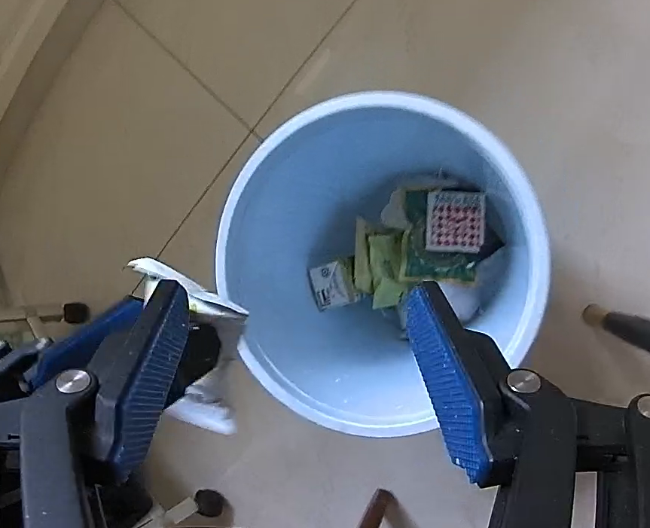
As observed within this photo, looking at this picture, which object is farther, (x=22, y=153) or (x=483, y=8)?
(x=22, y=153)

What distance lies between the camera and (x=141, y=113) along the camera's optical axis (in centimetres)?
72.6

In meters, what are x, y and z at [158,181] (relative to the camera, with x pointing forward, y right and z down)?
(0.723, -0.274, -0.131)

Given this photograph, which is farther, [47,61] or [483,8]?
[47,61]

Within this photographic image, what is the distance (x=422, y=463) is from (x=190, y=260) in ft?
1.550

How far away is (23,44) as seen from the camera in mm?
728

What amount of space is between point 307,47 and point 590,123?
0.407 meters

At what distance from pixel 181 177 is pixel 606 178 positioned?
0.616 m

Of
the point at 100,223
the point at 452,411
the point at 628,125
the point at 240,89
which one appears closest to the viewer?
the point at 452,411

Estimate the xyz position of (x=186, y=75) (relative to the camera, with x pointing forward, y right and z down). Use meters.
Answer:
(0.690, -0.227, -0.303)

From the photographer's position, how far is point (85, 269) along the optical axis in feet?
2.614

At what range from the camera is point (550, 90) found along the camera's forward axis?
1.655 feet

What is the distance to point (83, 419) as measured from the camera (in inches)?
2.79

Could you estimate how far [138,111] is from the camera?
72.9 cm

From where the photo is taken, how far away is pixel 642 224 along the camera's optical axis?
1.577 ft

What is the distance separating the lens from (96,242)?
0.783m

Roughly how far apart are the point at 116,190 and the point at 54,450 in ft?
2.578

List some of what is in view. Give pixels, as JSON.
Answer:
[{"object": "bin", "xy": [291, 214]}]
